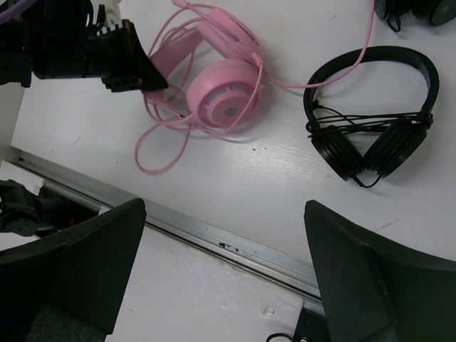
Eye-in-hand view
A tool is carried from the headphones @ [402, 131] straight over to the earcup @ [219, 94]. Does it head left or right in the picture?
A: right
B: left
B
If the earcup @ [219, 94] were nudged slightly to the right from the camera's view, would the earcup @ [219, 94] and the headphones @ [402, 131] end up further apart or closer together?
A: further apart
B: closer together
B
